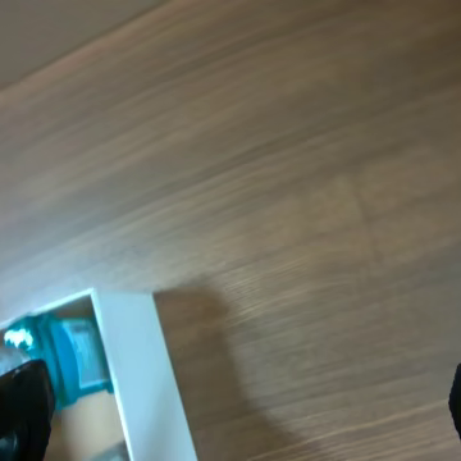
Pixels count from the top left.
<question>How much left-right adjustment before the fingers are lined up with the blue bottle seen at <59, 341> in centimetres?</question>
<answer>left 16.4</answer>
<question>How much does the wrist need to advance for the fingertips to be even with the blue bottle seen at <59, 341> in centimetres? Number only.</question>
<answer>19.1</answer>
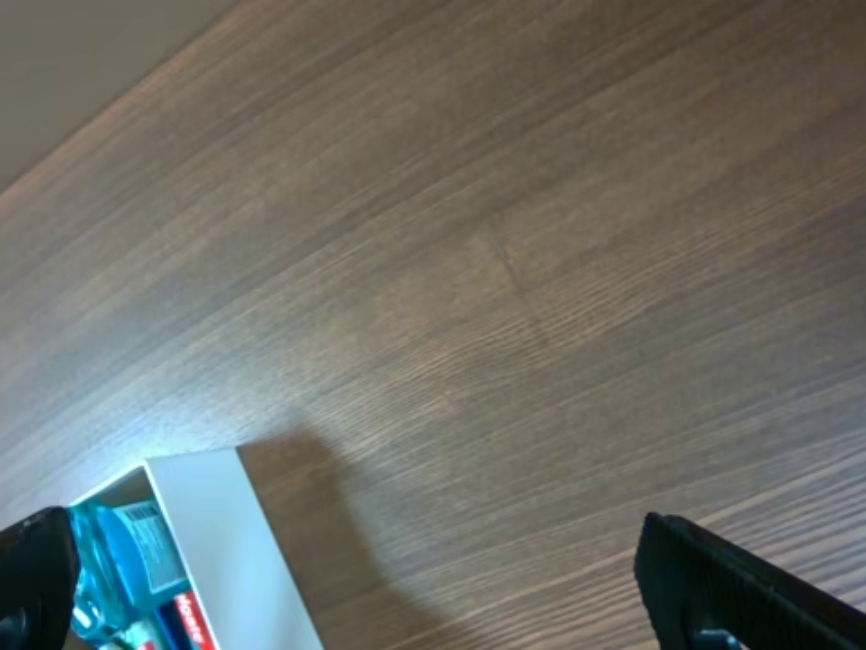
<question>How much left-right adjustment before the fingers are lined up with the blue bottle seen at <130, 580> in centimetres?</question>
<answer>left 14.0</answer>
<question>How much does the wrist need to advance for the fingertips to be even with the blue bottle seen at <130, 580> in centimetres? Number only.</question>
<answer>17.0</answer>
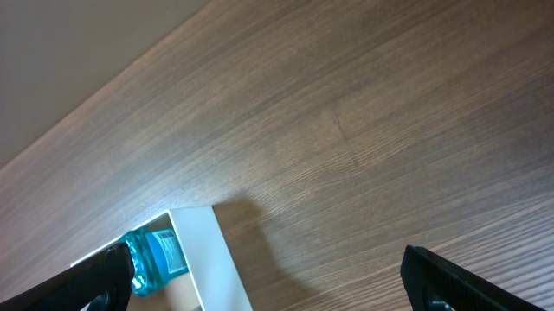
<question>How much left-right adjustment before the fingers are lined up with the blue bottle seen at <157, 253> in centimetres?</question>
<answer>left 14.6</answer>
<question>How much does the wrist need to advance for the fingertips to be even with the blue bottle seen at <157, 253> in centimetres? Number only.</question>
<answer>19.0</answer>
